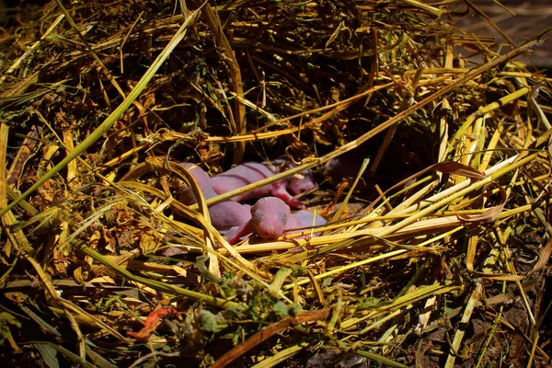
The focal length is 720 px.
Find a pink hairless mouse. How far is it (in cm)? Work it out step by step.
Pixel: (256, 176)
Edges: (211, 178), (315, 187)
Size in the image = √((315 − 211)² + (187 − 178)²) = 104 px
Actual size ≈ 3.3 cm
Distance from the camera = focal length × actual size / size in the image = 720 × 3.3 / 104 = 22.8 cm
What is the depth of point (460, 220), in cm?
18.8
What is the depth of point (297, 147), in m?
0.23
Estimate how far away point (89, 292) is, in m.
0.18
